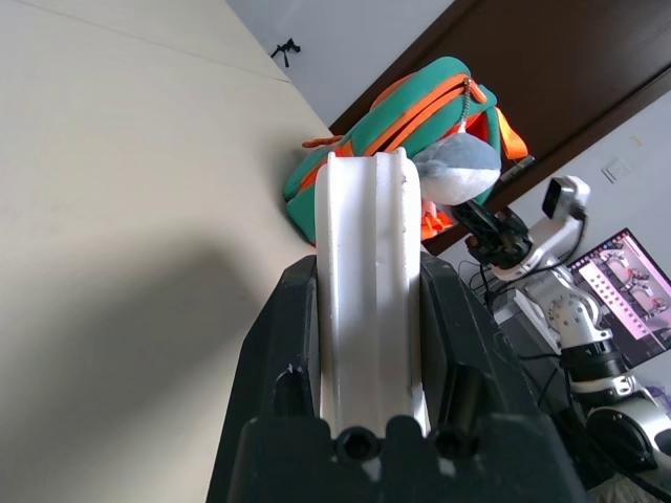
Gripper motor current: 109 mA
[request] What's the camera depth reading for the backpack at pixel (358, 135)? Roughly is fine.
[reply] 46 cm.
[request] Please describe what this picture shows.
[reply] A black gripper holds a white, ridged object above a pale surface, with a green and orange bag bearing a plush charm, a white and black robot arm and a lit screen beyond it.
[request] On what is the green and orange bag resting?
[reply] On a pale, flat surface
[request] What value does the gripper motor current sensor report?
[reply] 109 mA
